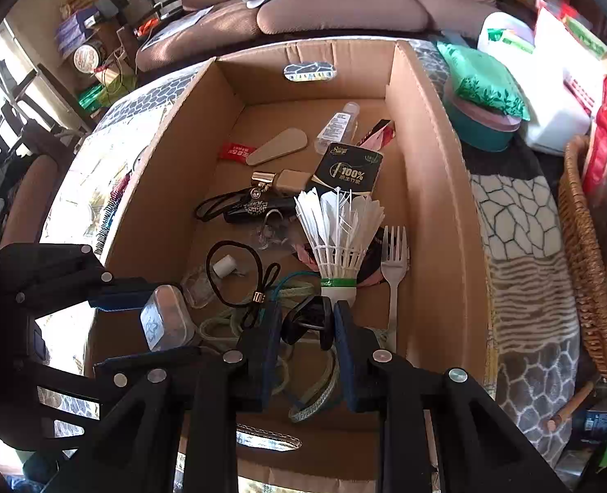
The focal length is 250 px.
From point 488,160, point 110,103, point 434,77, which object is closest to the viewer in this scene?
point 488,160

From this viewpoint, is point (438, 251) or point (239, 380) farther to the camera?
point (438, 251)

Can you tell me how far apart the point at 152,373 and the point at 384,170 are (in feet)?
0.796

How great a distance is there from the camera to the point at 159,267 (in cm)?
19.1

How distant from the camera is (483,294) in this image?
0.094 meters

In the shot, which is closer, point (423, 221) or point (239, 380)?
point (239, 380)

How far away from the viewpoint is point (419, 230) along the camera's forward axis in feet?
0.576

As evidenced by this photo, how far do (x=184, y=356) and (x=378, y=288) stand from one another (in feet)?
0.483

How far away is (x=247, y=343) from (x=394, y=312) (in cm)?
13.1

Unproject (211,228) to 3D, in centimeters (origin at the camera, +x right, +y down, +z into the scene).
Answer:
(-9.1, -1.8, 23.6)

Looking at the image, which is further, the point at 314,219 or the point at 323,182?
the point at 323,182

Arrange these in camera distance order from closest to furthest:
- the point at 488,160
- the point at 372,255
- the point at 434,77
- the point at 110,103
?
the point at 372,255 → the point at 488,160 → the point at 434,77 → the point at 110,103

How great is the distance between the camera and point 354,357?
7.9 centimetres

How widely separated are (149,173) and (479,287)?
0.236 metres

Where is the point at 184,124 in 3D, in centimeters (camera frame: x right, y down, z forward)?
(-11.6, -11.8, 20.5)

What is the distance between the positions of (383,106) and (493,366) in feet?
0.993

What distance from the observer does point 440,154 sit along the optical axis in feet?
0.423

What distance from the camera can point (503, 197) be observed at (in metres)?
0.204

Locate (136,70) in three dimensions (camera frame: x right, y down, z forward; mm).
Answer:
(-827, -866, 803)

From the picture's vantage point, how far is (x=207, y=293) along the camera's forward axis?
0.685ft

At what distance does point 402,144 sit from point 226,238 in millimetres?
196

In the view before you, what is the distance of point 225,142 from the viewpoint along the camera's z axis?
0.281 meters

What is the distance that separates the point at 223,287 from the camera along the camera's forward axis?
8.29 inches
